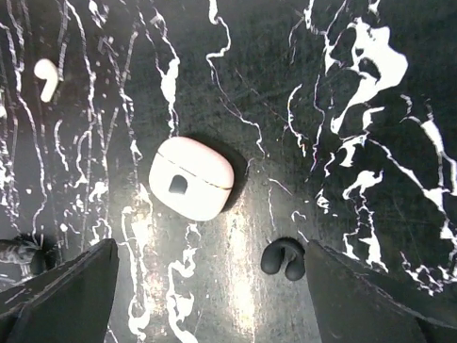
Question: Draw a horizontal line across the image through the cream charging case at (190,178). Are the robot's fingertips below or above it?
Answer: Below.

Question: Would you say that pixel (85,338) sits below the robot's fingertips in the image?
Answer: Yes.

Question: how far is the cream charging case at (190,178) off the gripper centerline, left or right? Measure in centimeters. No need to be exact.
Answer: Left: 1cm.

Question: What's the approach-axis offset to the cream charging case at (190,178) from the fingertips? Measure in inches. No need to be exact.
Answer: 3in.

